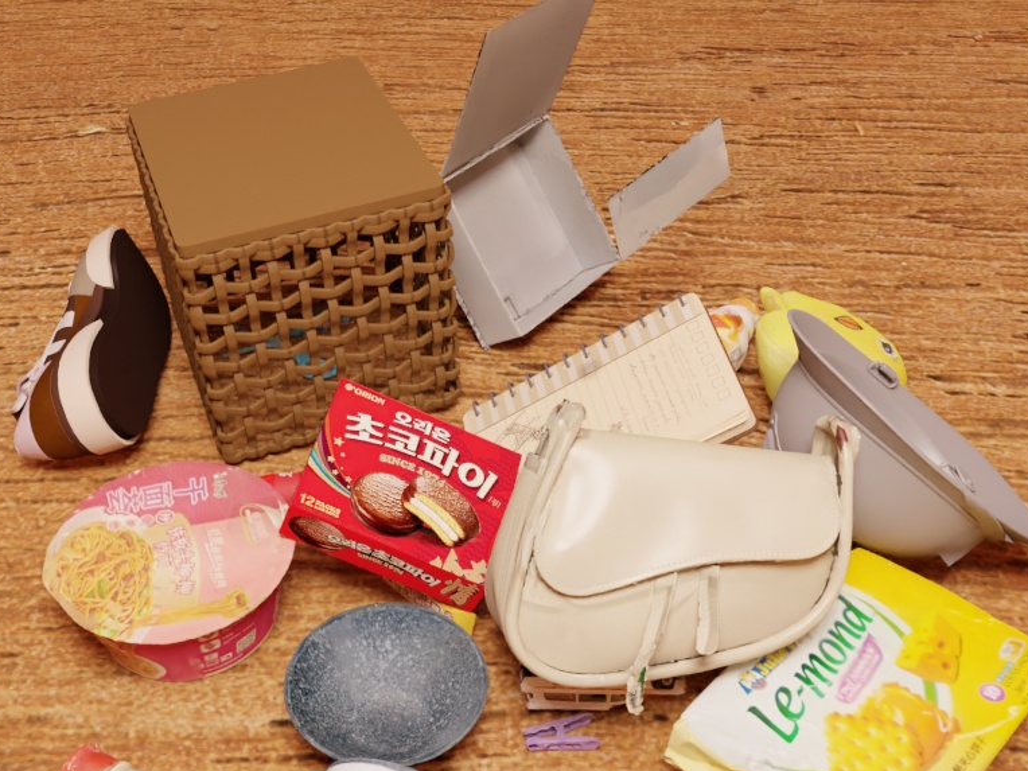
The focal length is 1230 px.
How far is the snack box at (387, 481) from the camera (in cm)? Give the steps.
Edges: (310, 454), (497, 535)
True size across the view ≈ 15.2 cm
Size in pixels = √((497 − 310)² + (535 − 454)²) = 204 px
Distance = focal length × true size / size in pixels = 1230 × 15.2 / 204 = 91.6 cm
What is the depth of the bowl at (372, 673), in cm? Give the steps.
Edges: (283, 684), (488, 684)
True size across the view ≈ 13.9 cm
Size in pixels = 488 − 283 = 205 px
Distance = focal length × true size / size in pixels = 1230 × 13.9 / 205 = 83.4 cm
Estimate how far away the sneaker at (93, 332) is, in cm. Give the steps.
Edges: (130, 237), (24, 456)
True size across the view ≈ 22.2 cm
Size in pixels = √((130 − 24)² + (456 − 237)²) = 243 px
Distance = focal length × true size / size in pixels = 1230 × 22.2 / 243 = 112.4 cm
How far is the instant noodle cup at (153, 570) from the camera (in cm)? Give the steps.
Edges: (42, 567), (289, 567)
True size across the view ≈ 18.3 cm
Size in pixels = 289 − 42 = 247 px
Distance = focal length × true size / size in pixels = 1230 × 18.3 / 247 = 91.1 cm
